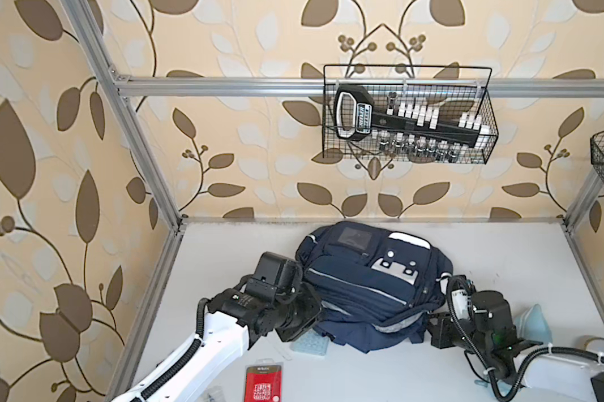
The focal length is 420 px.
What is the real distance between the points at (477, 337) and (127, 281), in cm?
82.1
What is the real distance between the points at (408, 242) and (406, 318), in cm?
31.9
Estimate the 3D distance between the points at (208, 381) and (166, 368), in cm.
5.6
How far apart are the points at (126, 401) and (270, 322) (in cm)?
21.3
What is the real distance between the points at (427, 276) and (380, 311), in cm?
21.2
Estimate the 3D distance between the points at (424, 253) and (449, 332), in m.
0.310
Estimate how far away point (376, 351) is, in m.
0.833
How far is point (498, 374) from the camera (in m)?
0.690
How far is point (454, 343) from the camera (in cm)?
82.3
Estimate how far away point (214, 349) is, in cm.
51.9
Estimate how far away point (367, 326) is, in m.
0.823
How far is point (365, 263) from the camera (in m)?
1.025
